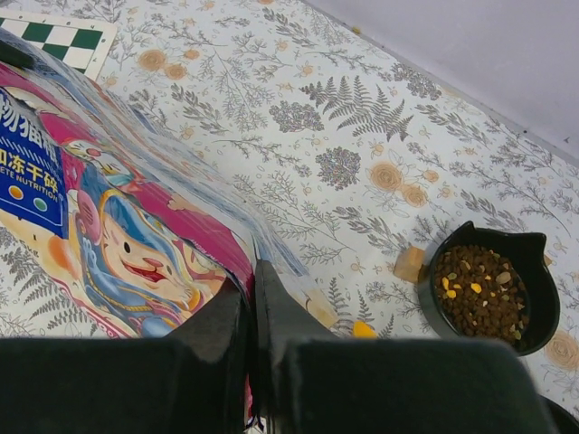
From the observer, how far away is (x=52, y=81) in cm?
18.4

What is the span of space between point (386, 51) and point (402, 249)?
31.4cm

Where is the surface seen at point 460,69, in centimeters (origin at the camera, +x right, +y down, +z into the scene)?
(23.9, -20.7, 56.9)

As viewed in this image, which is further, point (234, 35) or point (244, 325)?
point (234, 35)

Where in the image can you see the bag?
(114, 226)

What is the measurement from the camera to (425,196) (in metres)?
0.49

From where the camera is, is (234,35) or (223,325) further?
(234,35)

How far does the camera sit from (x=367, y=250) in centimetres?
45.5

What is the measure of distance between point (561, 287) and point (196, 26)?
58.6 cm

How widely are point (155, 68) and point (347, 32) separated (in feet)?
0.96

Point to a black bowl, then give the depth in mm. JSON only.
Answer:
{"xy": [541, 307], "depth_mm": 410}

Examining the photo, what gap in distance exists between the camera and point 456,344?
0.04m

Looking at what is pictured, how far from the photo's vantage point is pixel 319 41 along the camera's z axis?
23.15 inches

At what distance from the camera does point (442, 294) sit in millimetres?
407

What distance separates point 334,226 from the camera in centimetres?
46.4

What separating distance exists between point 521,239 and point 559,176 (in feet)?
0.59

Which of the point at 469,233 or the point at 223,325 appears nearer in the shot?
the point at 223,325

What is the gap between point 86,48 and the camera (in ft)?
1.76

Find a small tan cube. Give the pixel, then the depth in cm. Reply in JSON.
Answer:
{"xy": [410, 264], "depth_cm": 41.4}

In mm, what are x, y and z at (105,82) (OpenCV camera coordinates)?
(-251, -183, 514)
